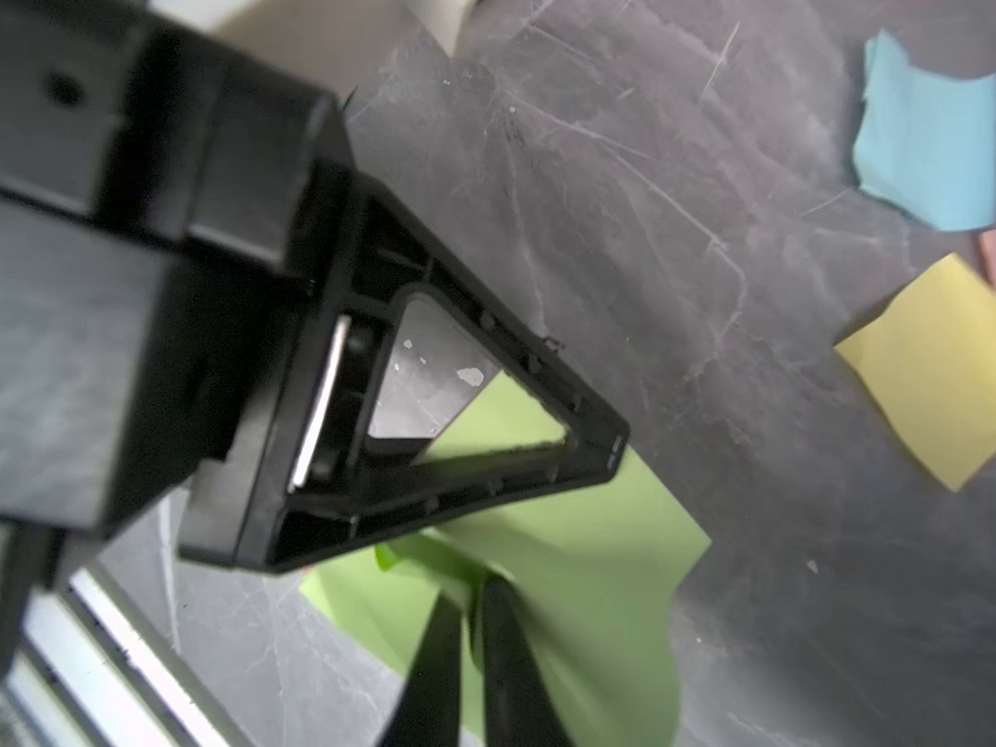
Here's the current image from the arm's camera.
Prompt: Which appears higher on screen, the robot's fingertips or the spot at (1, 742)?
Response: The robot's fingertips.

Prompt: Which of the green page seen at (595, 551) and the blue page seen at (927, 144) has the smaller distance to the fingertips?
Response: The green page.

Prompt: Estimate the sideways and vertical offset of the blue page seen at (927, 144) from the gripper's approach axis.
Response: Right 8.9 inches, up 3.4 inches.

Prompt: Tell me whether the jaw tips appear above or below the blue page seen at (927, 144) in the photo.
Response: Below.

